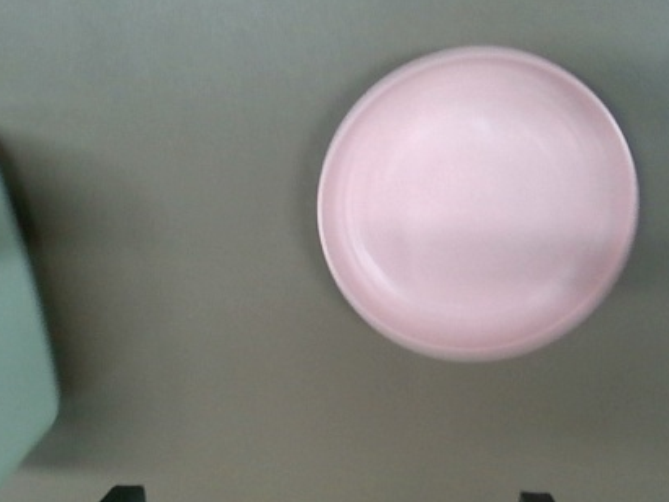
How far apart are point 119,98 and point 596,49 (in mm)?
297

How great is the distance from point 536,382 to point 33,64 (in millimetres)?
401

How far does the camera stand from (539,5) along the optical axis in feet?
1.21

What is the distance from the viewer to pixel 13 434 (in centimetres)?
42.6

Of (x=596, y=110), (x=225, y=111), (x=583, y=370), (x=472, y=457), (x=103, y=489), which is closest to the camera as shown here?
(x=596, y=110)

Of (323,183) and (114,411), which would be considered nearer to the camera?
(323,183)

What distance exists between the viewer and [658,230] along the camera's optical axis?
0.40 metres

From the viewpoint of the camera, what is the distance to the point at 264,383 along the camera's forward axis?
47.6 cm

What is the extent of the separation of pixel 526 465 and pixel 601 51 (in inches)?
11.94

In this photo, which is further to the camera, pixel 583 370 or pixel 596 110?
pixel 583 370

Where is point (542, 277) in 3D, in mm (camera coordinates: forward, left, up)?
(421, -142, -18)

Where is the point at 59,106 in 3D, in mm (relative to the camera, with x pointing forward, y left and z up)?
(423, 177, 92)

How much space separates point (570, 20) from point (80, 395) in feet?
1.44

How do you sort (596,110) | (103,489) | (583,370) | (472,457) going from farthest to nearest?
(103,489) → (472,457) → (583,370) → (596,110)

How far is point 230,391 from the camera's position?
1.581ft

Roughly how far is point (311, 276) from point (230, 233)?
63 mm

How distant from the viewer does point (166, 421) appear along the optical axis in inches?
19.56

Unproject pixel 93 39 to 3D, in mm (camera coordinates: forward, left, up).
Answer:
(407, 149, 130)

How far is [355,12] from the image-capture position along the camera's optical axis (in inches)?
15.12

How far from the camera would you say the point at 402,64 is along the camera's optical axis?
39.0 cm

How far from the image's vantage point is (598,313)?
16.81 inches

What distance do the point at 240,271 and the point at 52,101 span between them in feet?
0.53
